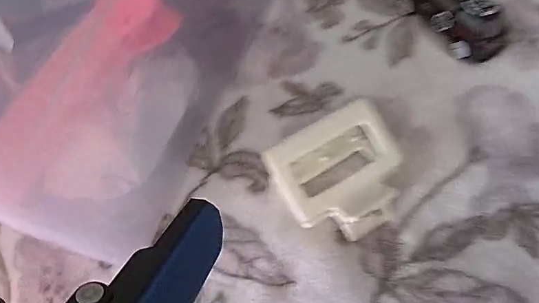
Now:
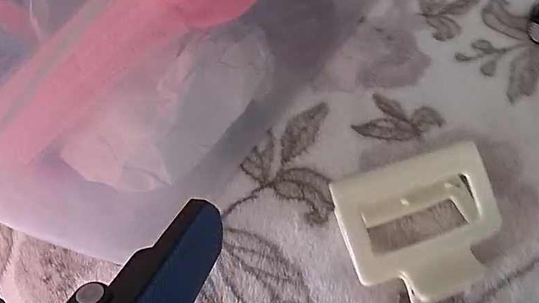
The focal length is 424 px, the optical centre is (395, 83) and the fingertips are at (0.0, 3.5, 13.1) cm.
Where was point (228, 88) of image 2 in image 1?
[171, 97]
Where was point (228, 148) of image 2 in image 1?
[176, 149]
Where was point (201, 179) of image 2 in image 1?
[161, 178]
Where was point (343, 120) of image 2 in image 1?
[262, 106]
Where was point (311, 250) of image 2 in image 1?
[260, 213]
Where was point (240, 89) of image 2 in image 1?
[179, 96]
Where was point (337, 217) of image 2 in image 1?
[273, 182]
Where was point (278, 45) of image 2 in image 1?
[198, 56]
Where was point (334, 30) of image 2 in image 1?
[242, 36]
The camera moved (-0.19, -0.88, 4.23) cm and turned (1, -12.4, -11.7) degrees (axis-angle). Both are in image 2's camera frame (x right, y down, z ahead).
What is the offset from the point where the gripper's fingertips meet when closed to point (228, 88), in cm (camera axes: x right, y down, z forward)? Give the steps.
Match in image 1: (171, 97)
Lens distortion: too large to triangulate
Depth by eye ≈ 13.7 cm
Right of the camera ≈ -5.7 cm
Down from the camera ≈ 0.2 cm
From the fingertips = (right, down, depth) − fingertips = (-5.7, 0.2, 13.7) − (0.0, 3.5, 13.1) = (-5.7, -3.3, 0.6) cm
Between the fingers? no
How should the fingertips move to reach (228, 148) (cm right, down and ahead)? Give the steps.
Match in image 1: (176, 149)
Lens distortion: too large to triangulate
Depth by eye ≈ 15.0 cm
Right of the camera ≈ -6.3 cm
Down from the camera ≈ 2.4 cm
From the fingertips = (right, down, depth) − fingertips = (-6.3, 2.4, 15.0) − (0.0, 3.5, 13.1) = (-6.3, -1.1, 1.9) cm
Between the fingers? no
